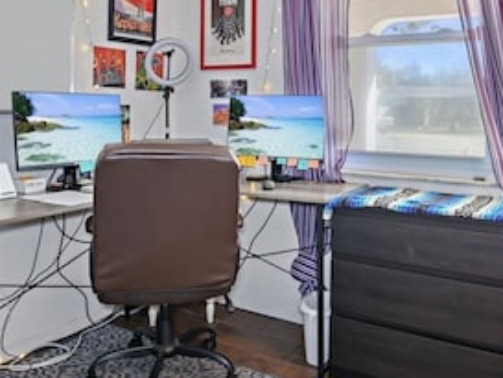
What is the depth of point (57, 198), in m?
2.492
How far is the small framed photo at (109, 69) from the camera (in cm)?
322.3
